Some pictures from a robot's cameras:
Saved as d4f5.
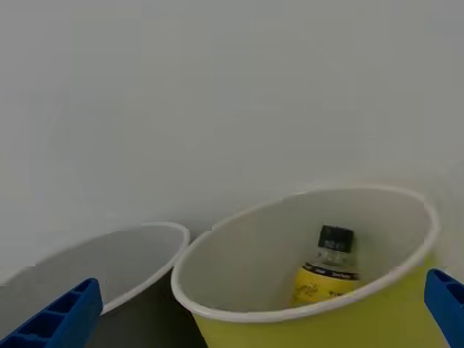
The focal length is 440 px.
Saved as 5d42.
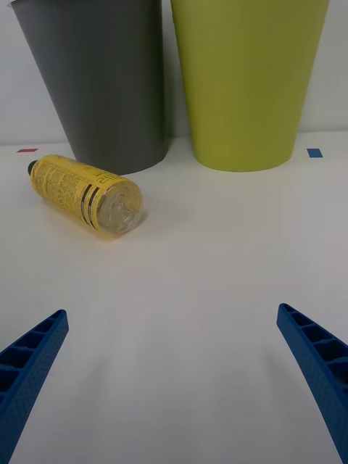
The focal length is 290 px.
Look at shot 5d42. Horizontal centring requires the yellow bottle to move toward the right.
